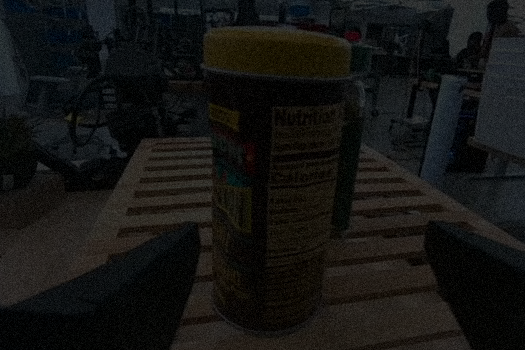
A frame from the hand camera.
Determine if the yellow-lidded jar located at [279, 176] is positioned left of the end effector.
Yes
